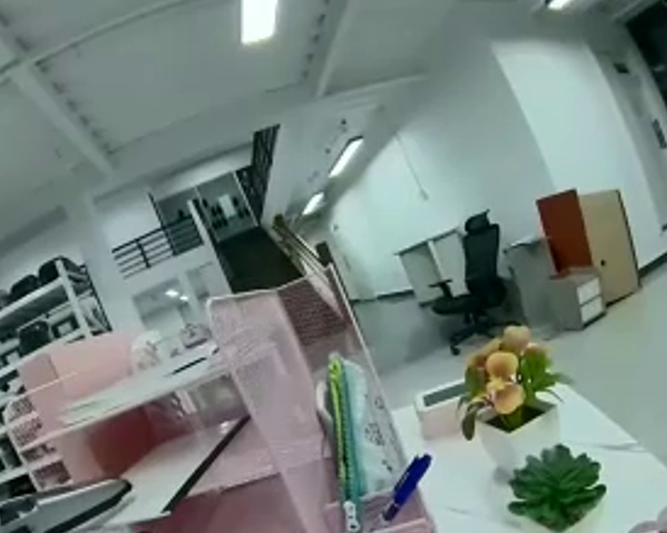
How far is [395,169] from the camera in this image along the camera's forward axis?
475.9 cm

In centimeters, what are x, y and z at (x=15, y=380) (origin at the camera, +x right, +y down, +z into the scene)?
(-284.8, 89.2, 247.3)

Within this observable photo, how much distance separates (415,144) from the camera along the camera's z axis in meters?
4.298

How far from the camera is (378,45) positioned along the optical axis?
326.1cm

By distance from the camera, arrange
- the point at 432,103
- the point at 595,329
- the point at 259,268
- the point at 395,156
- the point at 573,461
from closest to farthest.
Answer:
the point at 573,461 < the point at 595,329 < the point at 432,103 < the point at 395,156 < the point at 259,268

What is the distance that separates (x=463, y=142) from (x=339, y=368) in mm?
3780

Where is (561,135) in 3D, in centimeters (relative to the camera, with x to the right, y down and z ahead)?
(195.7, -119.6, 303.3)

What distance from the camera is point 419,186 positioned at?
4481mm

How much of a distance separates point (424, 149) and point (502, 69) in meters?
1.342

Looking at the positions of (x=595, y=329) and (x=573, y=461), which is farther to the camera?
(x=595, y=329)

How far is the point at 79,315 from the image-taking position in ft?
7.802

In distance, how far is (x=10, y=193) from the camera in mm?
2606

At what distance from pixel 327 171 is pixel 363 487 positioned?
5217 mm

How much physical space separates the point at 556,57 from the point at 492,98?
85.0 centimetres

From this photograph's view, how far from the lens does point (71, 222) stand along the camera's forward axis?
2.877 meters

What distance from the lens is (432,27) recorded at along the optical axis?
3.262 m

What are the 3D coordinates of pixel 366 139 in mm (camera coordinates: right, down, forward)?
(445, -1681, 4968)

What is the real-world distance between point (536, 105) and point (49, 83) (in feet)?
11.791

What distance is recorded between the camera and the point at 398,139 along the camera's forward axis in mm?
4515

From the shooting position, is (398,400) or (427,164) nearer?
(398,400)

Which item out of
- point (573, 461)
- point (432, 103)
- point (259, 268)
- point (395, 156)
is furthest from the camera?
point (259, 268)

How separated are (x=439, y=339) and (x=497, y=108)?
2.156 metres
